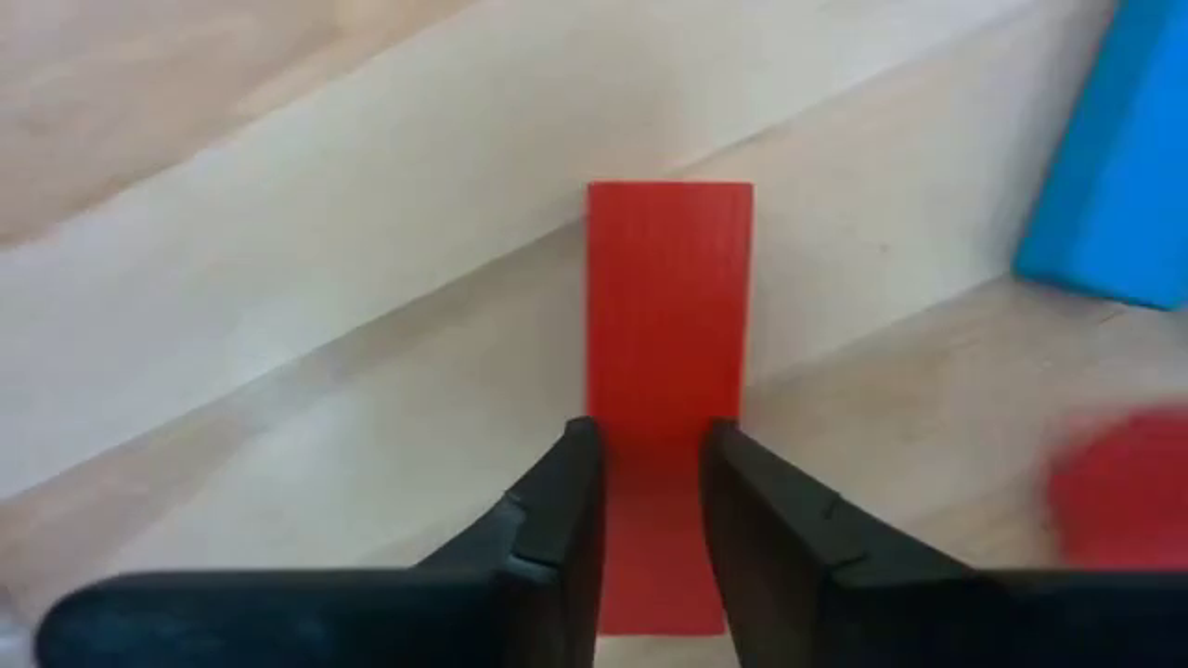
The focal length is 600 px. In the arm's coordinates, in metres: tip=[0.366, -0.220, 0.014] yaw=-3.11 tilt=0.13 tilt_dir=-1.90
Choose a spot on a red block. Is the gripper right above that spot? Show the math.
Red block: pixel (671, 318)
Where the gripper would land: (654, 444)
Gap right in the image ≈ 0.002 m
Gap up in the image ≈ 0.024 m
Image right, in the arm's axes = (cos(yaw), sin(yaw)) = (cos(-3.11), sin(-3.11)) = (-1.000, -0.032)
Image up, in the arm's axes = (-sin(yaw), cos(yaw)) = (0.032, -1.000)
Move = gap right × image right + gap up × image up = 0.002 × (-1.000, -0.032) + 0.024 × (0.032, -1.000) = (-0.001, -0.024) m
New position = tip + move = (0.366, -0.220) + (-0.001, -0.024) = (0.365, -0.244) m
Length of the move = √((-0.001)² + (-0.024)²) = 0.024 m
Lined up (within 0.02 m)? 0.024 ≥ 0.02, so no
